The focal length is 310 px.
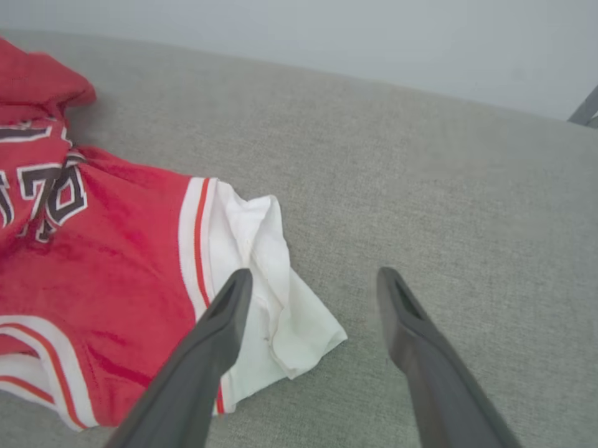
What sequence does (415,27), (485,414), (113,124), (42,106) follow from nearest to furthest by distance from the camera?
(485,414) < (42,106) < (113,124) < (415,27)

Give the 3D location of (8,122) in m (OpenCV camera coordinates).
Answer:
(-0.190, -0.067, 0.200)

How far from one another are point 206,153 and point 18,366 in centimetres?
18.7

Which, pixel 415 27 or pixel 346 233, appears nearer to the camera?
pixel 346 233

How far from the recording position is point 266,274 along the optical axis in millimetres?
193

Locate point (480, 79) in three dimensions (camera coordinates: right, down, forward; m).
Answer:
(0.268, -0.214, 0.444)

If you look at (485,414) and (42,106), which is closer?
(485,414)

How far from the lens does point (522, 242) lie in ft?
0.74

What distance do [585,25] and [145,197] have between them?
53.1 centimetres

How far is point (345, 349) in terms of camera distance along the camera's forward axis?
0.19 m

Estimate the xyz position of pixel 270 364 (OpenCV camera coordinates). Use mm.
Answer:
(-17, 83, 184)

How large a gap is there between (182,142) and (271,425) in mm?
223

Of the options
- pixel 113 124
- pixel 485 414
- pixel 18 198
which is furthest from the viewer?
pixel 113 124

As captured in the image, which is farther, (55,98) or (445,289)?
(55,98)

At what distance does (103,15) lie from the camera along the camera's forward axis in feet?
1.64

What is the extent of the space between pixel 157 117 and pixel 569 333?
361 millimetres

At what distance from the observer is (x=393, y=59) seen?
451 millimetres

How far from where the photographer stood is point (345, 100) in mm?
309

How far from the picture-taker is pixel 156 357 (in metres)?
0.18

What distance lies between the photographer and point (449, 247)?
221 millimetres

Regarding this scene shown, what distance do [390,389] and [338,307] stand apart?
54mm

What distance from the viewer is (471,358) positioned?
185 millimetres

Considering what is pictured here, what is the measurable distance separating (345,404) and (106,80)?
0.37 metres
